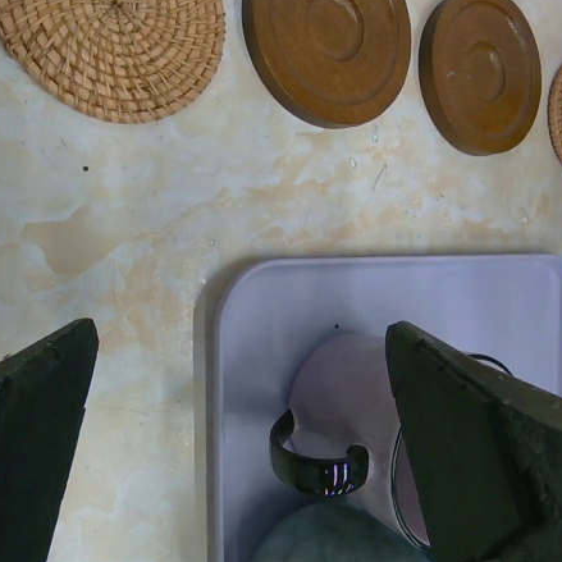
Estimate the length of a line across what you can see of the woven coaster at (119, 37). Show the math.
Actual span ≈ 10.0 cm
Edges: (3, 42), (223, 42)
Span in pixels = 223 - 3 = 220 px
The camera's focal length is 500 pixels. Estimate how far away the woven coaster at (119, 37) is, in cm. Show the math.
Distance = focal length · actual span / span in pixels = 500 · 10.0 / 220 = 22.7 cm
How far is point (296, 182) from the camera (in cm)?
27.5
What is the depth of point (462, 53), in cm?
31.9
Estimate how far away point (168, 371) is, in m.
0.25
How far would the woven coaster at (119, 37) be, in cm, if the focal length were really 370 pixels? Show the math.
Distance = focal length · actual span / span in pixels = 370 · 10.0 / 220 = 16.8 cm
